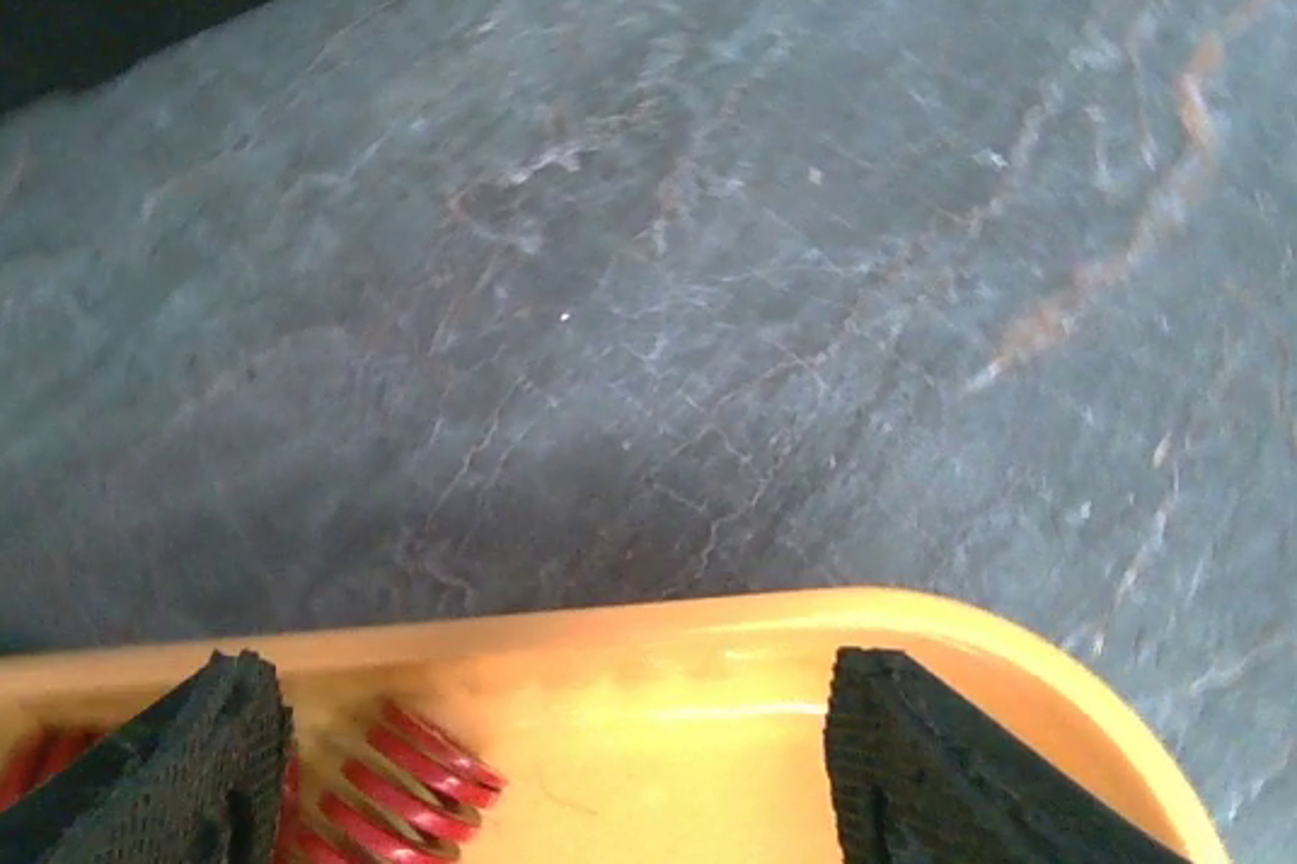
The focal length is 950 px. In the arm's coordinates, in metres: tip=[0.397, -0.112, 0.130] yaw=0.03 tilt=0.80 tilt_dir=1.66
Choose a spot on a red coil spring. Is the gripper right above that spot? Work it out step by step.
Red coil spring: at (366, 841)
Spot straight below the gripper: (605, 756)
Offset right in the picture ≈ -0.044 m
Offset up in the picture ≈ -0.016 m
Picture right, in the arm's axes = (cos(yaw), sin(yaw)) = (cos(0.03), sin(0.03)) = (1.000, 0.030)
Picture up, in the arm's axes = (-sin(yaw), cos(yaw)) = (-0.030, 1.000)
Move = offset right × picture right + offset up × picture up = -0.044 × (1.000, 0.030) + (-0.016) × (-0.030, 1.000) = (-0.044, -0.017) m
Goal = tip + move = (0.397, -0.112) + (-0.044, -0.017) = (0.353, -0.129) m
Distance to move = √((-0.044)² + (-0.017)²) = 0.047 m
Lined up (within 0.02 m)? 0.047 ≥ 0.02, so no
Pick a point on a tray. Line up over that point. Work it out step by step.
Tray: at (741, 623)
Spot straight below the gripper: (605, 756)
Offset right in the picture ≈ 0.025 m
Offset up in the picture ≈ 0.021 m
Picture right, in the arm's axes = (cos(yaw), sin(yaw)) = (cos(0.03), sin(0.03)) = (1.000, 0.030)
Picture up, in the arm's axes = (-sin(yaw), cos(yaw)) = (-0.030, 1.000)
Move = offset right × picture right + offset up × picture up = 0.025 × (1.000, 0.030) + 0.021 × (-0.030, 1.000) = (0.024, 0.022) m
Goal = tip + move = (0.397, -0.112) + (0.024, 0.022) = (0.421, -0.090) m
Distance to move = √(0.024² + 0.022²) = 0.033 m
Already lined up (within 0.02 m)? 0.033 ≥ 0.02, so no
